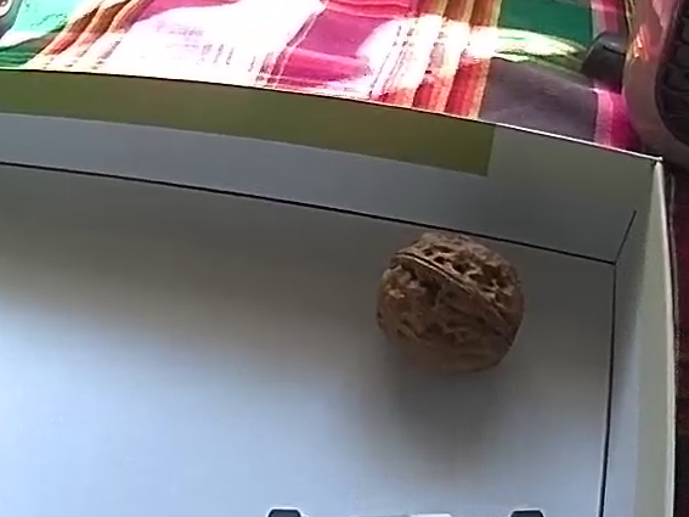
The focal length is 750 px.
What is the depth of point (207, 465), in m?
0.145
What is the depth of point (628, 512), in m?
0.128
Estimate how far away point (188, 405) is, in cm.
15.3
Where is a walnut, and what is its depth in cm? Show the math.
Location: (453, 294)
Edge pixels: (381, 281), (519, 326)
Apparent size = sqrt((519 - 381)^2 + (326 - 281)^2) = 145 px
Actual size: about 2.9 cm
Depth = focal length * actual size / apparent size = 750 * 2.9 / 145 = 15.0 cm
